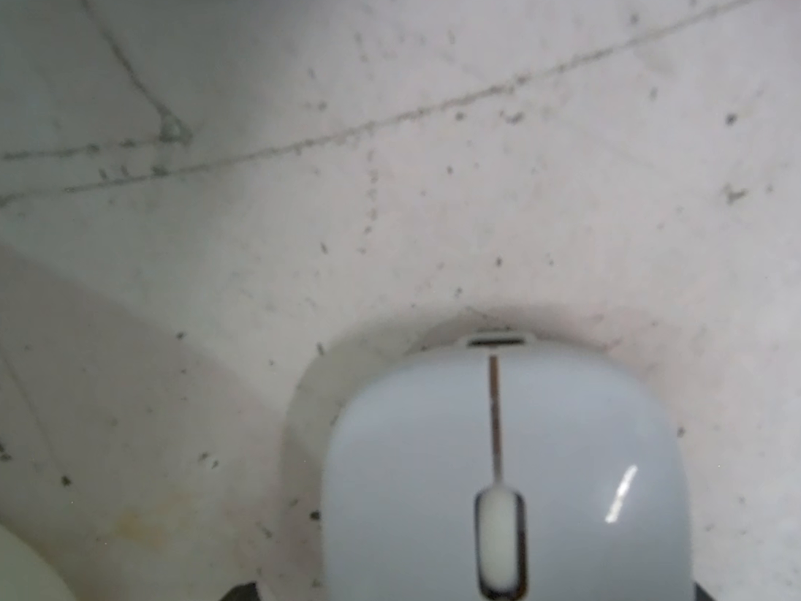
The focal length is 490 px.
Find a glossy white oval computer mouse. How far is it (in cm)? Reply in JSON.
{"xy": [513, 599], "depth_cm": 6.9}
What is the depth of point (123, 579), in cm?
10.4
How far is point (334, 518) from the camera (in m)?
0.074
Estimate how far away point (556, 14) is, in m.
0.069
